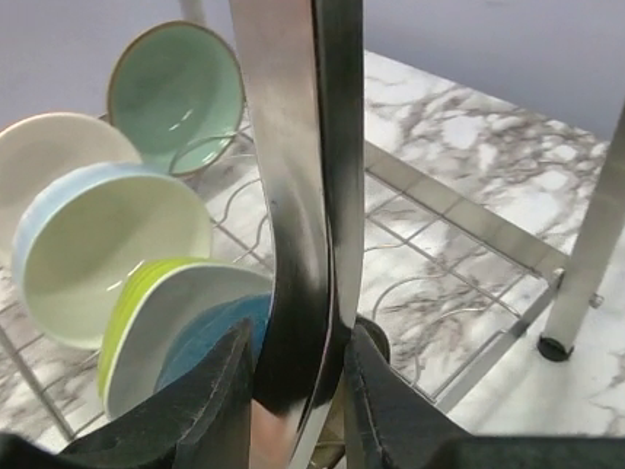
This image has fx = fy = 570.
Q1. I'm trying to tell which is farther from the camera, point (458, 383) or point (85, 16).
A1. point (85, 16)

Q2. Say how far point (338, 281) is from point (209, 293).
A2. 17.0 centimetres

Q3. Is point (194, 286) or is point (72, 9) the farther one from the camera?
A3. point (72, 9)

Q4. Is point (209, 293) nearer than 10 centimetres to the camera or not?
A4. no

